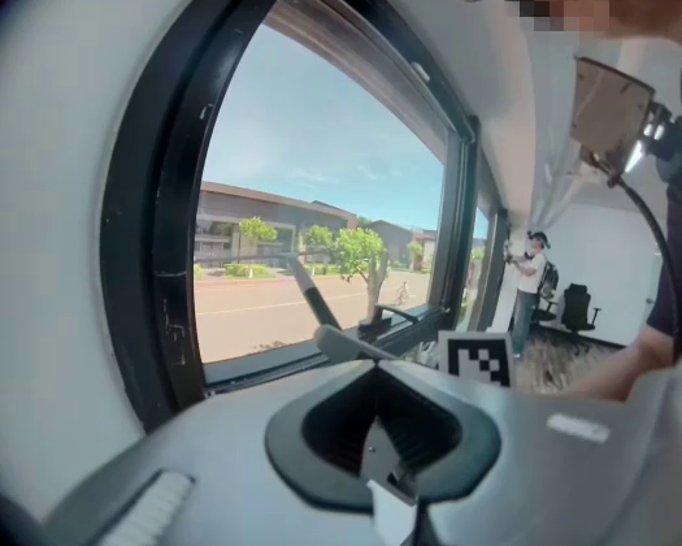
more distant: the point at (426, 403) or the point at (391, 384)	point at (391, 384)
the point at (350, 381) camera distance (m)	0.081
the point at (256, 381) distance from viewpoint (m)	0.268
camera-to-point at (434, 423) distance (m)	0.060
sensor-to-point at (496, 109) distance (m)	0.467
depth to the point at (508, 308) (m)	2.076
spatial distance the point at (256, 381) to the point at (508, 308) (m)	3.019
